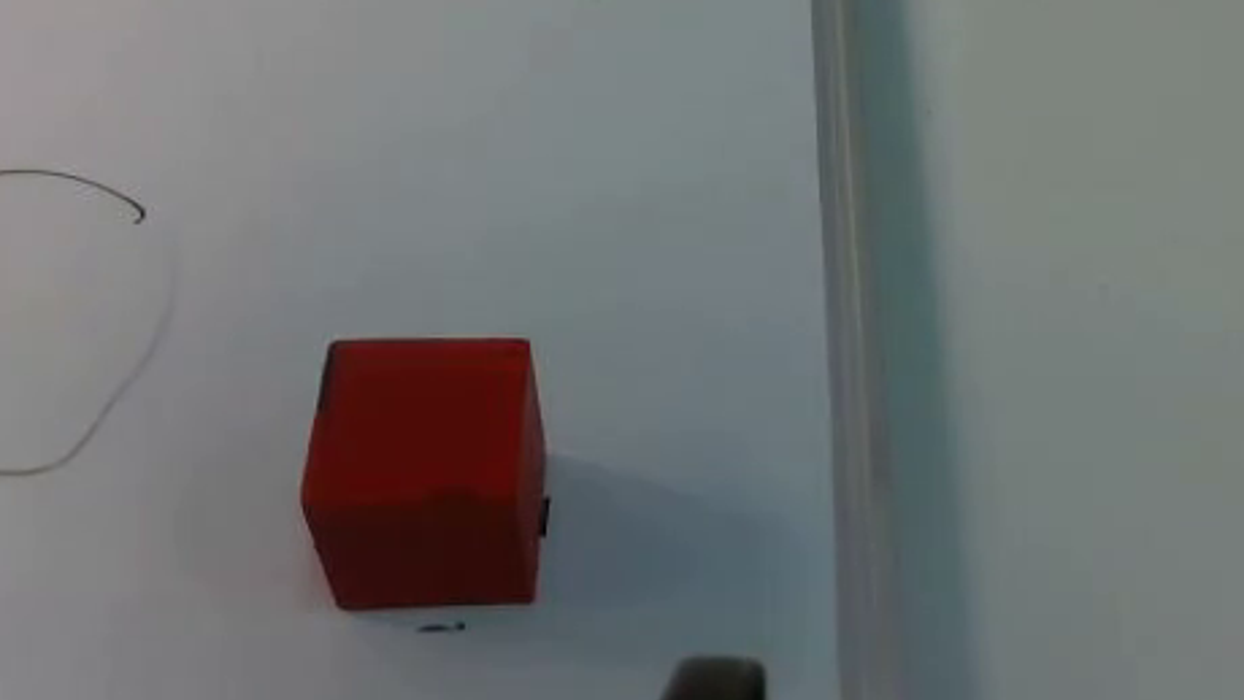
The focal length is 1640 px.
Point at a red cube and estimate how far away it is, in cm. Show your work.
Pixel: (423, 471)
Endpoints: (424, 339), (424, 606)
Apparent span = 606 − 339 = 267 px
Actual span ≈ 6.7 cm
Distance from the camera = focal length × actual span ÷ apparent span = 1640 × 6.7 ÷ 267 = 41.2 cm
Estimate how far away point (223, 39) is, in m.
0.56
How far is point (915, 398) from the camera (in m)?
0.47
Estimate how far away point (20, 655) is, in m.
0.41
